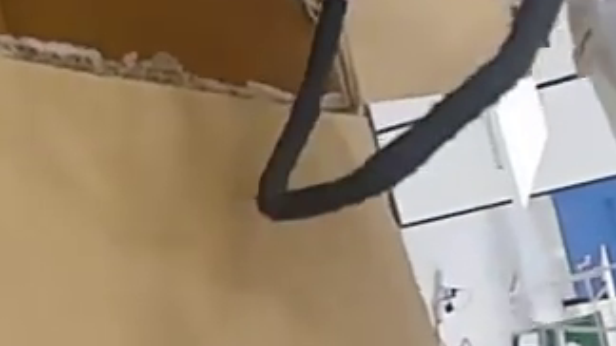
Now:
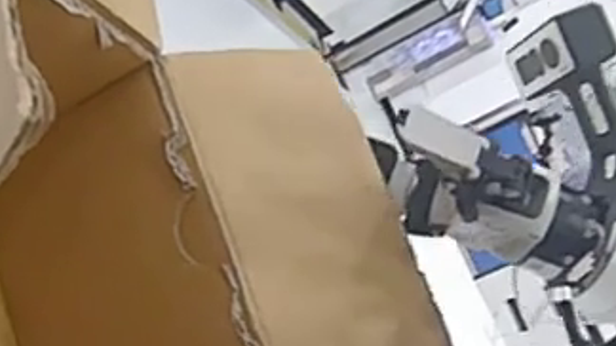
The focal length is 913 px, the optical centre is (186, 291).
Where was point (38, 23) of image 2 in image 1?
out of view
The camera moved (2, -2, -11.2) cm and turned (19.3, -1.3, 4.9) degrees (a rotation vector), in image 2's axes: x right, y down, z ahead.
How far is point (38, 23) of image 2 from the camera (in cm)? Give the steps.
Same point in image 1: out of view, so can't triangulate
Depth ≈ 47.1 cm
